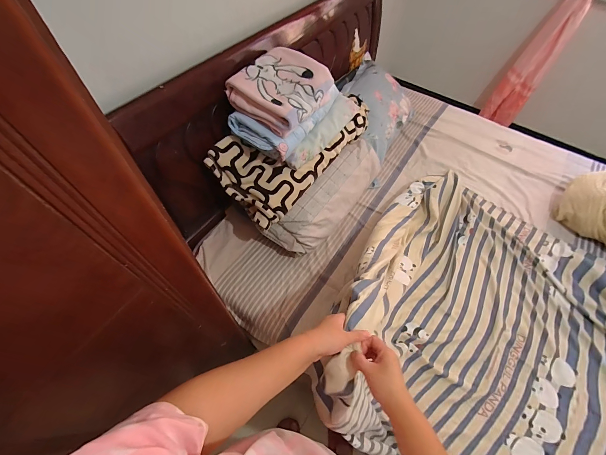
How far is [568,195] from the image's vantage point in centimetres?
123.2

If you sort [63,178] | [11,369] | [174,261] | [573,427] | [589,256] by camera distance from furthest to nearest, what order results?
1. [589,256]
2. [573,427]
3. [174,261]
4. [11,369]
5. [63,178]

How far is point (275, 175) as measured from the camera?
1013mm

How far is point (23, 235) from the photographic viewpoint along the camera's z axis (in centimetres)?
23.1

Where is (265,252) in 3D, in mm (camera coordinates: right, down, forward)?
(-161, 107, 1157)

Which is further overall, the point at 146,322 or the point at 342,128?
the point at 342,128

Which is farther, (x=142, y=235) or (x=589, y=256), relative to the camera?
(x=589, y=256)

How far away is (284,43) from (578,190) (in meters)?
1.423

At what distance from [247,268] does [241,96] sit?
638 mm

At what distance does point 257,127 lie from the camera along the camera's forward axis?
3.028 ft

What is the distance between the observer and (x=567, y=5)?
149.3 centimetres

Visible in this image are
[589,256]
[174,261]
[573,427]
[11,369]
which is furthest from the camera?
[589,256]

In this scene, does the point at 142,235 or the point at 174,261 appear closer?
the point at 142,235

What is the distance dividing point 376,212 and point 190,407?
1.086 meters

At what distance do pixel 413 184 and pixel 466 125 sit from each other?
0.710 m

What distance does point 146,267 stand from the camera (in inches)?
14.62

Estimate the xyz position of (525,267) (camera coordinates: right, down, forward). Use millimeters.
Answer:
(911, 162, 1115)

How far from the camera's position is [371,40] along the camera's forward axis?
1574 mm

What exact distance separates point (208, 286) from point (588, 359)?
1.274 m

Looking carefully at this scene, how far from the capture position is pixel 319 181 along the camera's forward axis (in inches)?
43.49

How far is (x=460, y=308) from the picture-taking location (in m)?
1.034

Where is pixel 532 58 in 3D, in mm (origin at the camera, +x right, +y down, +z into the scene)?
(1428, -1052, 1698)

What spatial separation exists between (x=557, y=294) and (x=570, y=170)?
0.787 m
